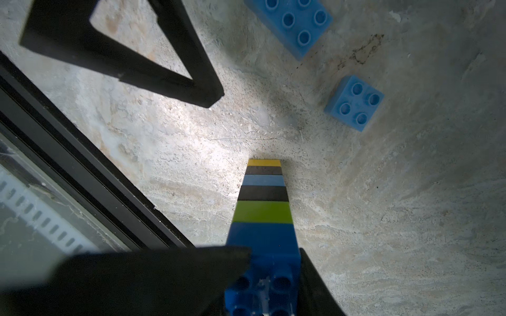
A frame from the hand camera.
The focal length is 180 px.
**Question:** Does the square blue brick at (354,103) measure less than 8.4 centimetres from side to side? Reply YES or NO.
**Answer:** YES.

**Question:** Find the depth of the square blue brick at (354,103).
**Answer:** Looks like 14.5 centimetres.

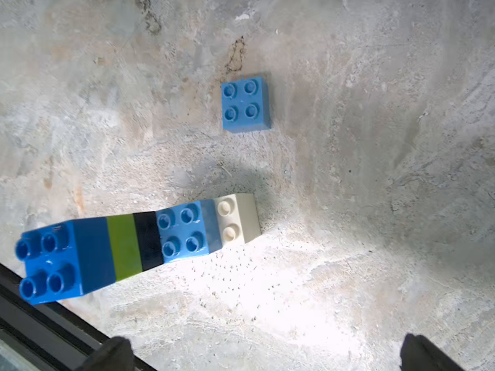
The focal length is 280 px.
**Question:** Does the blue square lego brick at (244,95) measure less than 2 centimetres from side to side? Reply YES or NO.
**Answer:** NO.

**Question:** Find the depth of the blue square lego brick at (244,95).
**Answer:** Looks like 20.5 centimetres.

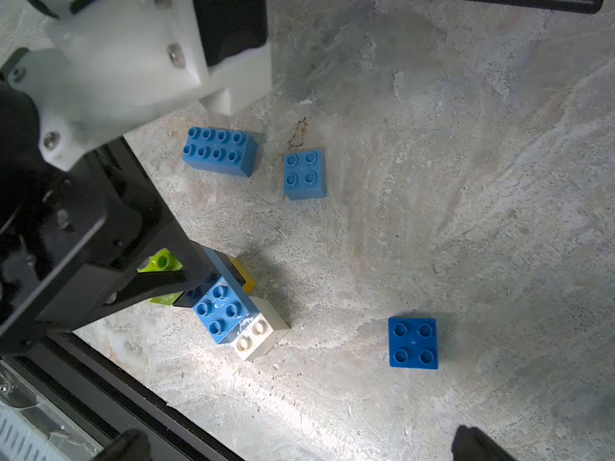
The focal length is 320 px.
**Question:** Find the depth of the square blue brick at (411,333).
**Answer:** Looks like 22.2 centimetres.

